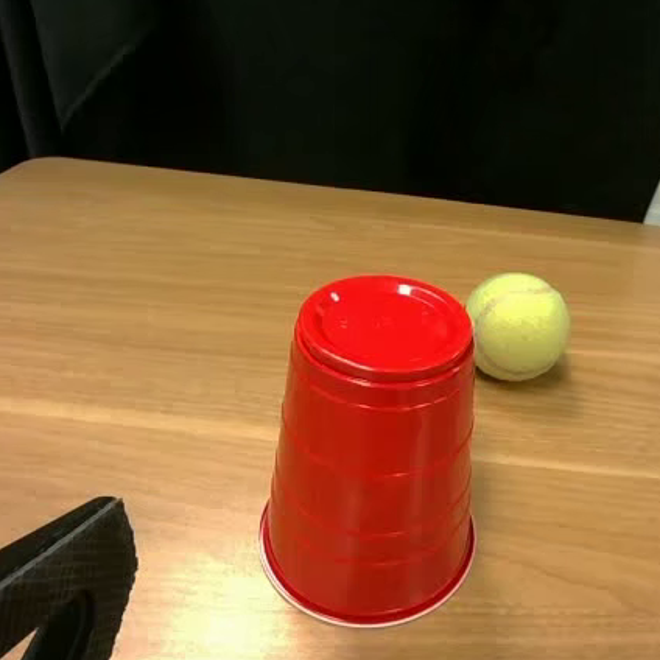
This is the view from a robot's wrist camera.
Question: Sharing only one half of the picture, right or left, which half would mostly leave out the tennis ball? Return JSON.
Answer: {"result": "left"}

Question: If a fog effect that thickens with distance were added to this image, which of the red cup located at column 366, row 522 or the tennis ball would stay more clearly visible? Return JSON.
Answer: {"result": "the red cup"}

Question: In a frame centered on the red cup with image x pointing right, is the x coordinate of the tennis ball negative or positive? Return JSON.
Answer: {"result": "positive"}

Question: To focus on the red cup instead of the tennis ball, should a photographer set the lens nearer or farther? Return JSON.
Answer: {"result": "nearer"}

